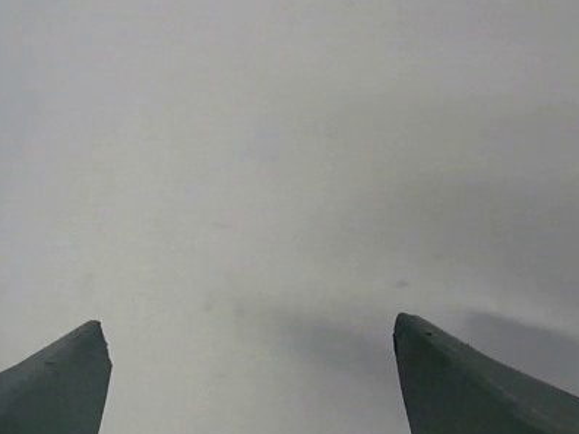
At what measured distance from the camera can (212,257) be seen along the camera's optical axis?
26.0 centimetres

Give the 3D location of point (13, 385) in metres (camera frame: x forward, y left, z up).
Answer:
(0.095, 0.048, -0.029)

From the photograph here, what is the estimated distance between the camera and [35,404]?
9.5 cm

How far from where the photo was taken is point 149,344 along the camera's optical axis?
0.267 m

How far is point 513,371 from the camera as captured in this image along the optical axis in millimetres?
103

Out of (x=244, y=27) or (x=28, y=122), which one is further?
(x=28, y=122)

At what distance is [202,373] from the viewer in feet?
0.825

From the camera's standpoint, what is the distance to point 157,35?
0.305 meters

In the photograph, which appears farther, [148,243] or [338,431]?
[148,243]

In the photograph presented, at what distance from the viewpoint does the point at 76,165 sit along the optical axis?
312 mm

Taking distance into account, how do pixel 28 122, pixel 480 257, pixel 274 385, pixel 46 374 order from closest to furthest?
pixel 46 374
pixel 480 257
pixel 274 385
pixel 28 122

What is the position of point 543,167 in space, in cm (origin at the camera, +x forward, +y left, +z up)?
(20.7, -8.8, 1.7)

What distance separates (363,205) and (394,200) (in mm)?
12

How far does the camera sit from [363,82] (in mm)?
245

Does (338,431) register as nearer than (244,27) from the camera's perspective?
Yes

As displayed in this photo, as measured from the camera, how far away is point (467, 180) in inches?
8.54

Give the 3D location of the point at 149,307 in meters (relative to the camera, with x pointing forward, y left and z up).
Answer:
(0.271, 0.068, -0.044)

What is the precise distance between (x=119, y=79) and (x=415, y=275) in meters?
0.194

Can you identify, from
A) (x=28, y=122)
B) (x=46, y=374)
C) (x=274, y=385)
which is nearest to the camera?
(x=46, y=374)

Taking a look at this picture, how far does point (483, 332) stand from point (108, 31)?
25.3cm

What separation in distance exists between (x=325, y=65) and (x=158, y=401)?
0.170 metres

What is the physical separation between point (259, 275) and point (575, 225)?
12.2 cm

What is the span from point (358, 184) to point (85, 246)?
153 millimetres
